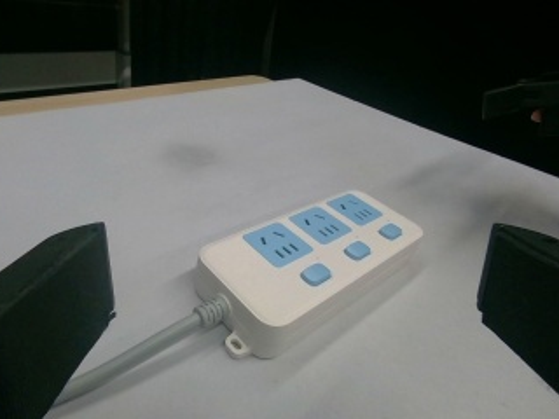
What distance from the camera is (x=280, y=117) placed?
51.6 centimetres

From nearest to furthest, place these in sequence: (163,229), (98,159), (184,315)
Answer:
(184,315), (163,229), (98,159)

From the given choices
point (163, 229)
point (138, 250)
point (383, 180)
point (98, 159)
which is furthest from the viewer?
point (383, 180)

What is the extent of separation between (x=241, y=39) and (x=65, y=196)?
4.481 feet

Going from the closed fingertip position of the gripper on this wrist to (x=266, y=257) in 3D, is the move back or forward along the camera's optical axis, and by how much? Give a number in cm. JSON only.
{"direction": "forward", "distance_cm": 11.4}

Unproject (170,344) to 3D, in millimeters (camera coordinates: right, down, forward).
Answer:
(-54, 67, 185)

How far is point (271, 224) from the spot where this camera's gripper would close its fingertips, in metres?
0.14

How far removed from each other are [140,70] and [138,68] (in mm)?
10

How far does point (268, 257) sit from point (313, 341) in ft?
0.18

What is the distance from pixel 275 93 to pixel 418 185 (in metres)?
0.29

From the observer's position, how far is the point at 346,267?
0.24m

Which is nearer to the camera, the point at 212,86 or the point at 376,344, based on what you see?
the point at 376,344

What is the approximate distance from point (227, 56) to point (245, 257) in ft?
4.81

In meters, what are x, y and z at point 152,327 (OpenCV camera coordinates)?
(-0.070, 0.065, 0.205)

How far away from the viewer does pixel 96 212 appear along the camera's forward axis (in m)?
0.28

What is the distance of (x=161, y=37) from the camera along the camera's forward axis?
60.58 inches

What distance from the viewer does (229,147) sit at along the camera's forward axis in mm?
408

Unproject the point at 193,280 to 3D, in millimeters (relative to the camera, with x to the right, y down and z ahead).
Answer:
(-56, 45, 240)

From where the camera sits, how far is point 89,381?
163 mm

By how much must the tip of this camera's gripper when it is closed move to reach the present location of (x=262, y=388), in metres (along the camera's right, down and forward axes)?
(-0.012, 0.082, 0.076)

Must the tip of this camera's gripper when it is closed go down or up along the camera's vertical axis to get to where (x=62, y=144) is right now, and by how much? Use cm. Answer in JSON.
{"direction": "up", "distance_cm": 6.9}

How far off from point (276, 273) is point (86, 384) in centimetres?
10.9

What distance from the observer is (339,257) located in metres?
0.24

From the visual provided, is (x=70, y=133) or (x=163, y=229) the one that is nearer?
(x=163, y=229)

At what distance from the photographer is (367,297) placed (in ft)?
0.85

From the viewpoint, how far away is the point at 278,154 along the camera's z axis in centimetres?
41.9
